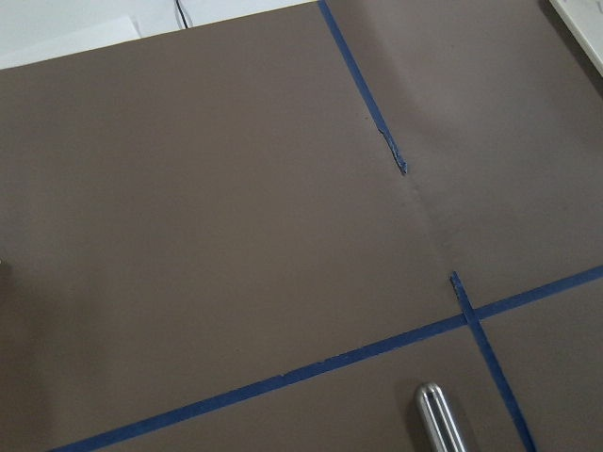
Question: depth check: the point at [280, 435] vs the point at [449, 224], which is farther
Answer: the point at [449, 224]

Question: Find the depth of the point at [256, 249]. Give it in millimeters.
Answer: 396 mm

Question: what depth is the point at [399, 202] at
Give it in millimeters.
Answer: 417 mm

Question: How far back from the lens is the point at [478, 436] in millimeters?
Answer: 338 mm

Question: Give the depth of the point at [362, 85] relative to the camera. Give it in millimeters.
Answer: 471 mm

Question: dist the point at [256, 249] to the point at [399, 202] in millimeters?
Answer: 141 mm

